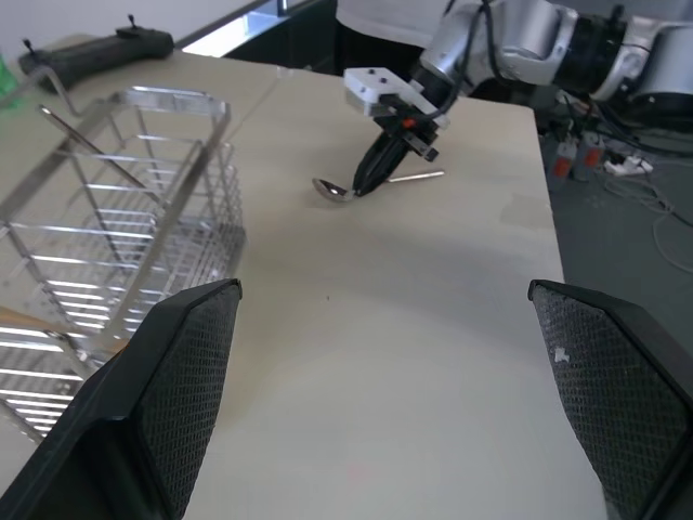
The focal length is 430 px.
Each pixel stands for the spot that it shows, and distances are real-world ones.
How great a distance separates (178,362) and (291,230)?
0.345 metres

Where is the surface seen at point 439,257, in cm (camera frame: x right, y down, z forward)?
(8.6, -0.2, 39.9)

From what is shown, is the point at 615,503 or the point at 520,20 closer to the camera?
the point at 615,503

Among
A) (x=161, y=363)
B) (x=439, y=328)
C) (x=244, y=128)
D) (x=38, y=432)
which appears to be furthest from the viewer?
(x=244, y=128)

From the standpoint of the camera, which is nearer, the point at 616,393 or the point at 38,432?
the point at 616,393

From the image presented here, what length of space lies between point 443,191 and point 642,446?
0.426 meters

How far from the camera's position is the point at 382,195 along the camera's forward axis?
0.457 meters

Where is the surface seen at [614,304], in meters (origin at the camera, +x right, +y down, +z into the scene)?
(0.048, 0.008, 0.077)

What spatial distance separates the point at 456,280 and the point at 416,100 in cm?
16.4

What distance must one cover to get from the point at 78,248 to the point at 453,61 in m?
0.358

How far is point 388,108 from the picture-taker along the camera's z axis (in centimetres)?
37.2

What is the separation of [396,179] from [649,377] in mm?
426

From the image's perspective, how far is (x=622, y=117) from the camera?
0.363 metres

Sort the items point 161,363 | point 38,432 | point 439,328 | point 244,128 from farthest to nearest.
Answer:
1. point 244,128
2. point 439,328
3. point 38,432
4. point 161,363

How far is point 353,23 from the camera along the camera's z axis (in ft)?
2.497

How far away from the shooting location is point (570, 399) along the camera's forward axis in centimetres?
8.6

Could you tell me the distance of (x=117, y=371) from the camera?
6.3cm

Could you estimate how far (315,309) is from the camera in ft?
1.132

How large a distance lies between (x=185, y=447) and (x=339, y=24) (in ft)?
2.871

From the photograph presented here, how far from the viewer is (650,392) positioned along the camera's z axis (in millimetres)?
63

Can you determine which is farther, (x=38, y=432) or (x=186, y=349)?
(x=38, y=432)

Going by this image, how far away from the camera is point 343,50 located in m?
0.826

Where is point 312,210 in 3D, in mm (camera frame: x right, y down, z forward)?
(-34, -49, 431)
